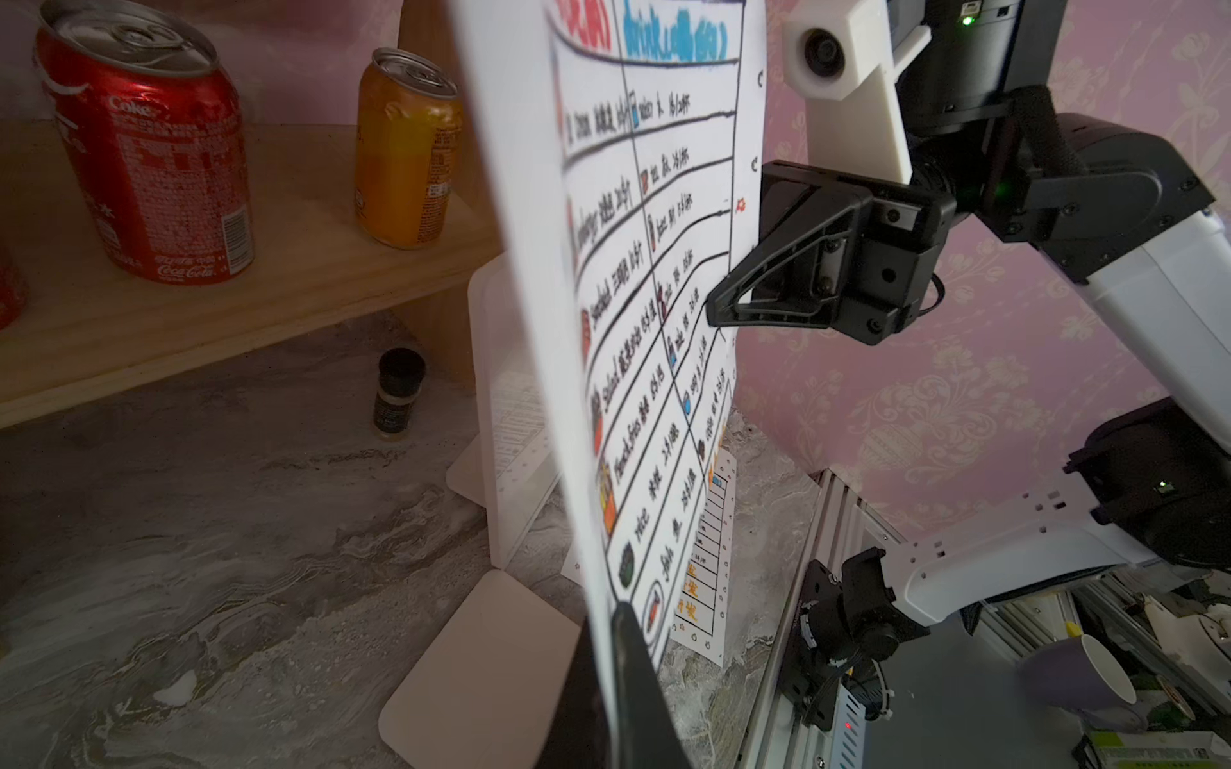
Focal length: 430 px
Q: If the small dark bottle at <404, 366> is the target, which direction of camera turn would correct the aim, right or left?
A: left
Q: If I pad the canvas so the red can at <138, 89> ends up centred, which side needs no padding, right or left?
A: right
Q: Reading the image from its top edge downward, does the small dark bottle at <404, 366> come after the orange can at <408, 94>?
A: yes
Q: In a horizontally flipped copy of this image, which side of the red can at <138, 89> would the orange can at <408, 94> be on, left or right?
A: left
Q: Suppose the lens is sharp at the distance of the red can at <138, 89>. Is the orange can at <408, 94> blurry from being behind the focus or in front of the focus?
A: behind the focus
